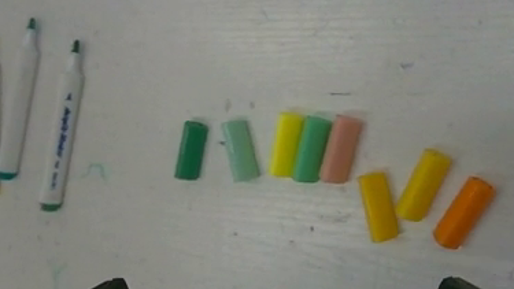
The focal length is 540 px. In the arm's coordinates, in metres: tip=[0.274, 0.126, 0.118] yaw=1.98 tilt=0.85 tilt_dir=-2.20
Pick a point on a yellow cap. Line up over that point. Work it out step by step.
Yellow cap: at (424, 182)
Spot straight below the gripper: (399, 202)
Error right in the picture ≈ 0.010 m
Error up in the picture ≈ 0.010 m
Picture right, in the arm's axes = (cos(yaw), sin(yaw)) = (cos(1.98), sin(1.98)) = (-0.398, 0.917)
Picture up, in the arm's axes = (-sin(yaw), cos(yaw)) = (-0.917, -0.398)
Move = error right · picture right + error up · picture up = 0.010 · (-0.398, 0.917) + 0.010 · (-0.917, -0.398) = (-0.013, 0.005) m
New position = tip + move = (0.274, 0.126) + (-0.013, 0.005) = (0.261, 0.131) m
Distance to move = √((-0.013)² + 0.005²) = 0.014 m
Lined up to begin with (within 0.02 m)? 0.014 < 0.02, so yes
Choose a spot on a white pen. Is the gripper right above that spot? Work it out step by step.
White pen: at (71, 84)
Spot straight below the gripper: (399, 202)
Error right in the picture ≈ -0.204 m
Error up in the picture ≈ 0.055 m
Picture right, in the arm's axes = (cos(yaw), sin(yaw)) = (cos(1.98), sin(1.98)) = (-0.398, 0.917)
Picture up, in the arm's axes = (-sin(yaw), cos(yaw)) = (-0.917, -0.398)
Move = error right · picture right + error up · picture up = -0.204 · (-0.398, 0.917) + 0.055 · (-0.917, -0.398) = (0.031, -0.209) m
New position = tip + move = (0.274, 0.126) + (0.031, -0.209) = (0.305, -0.083) m
Distance to move = √(0.031² + (-0.209)²) = 0.211 m
Lined up (within 0.02 m)? 0.211 ≥ 0.02, so no
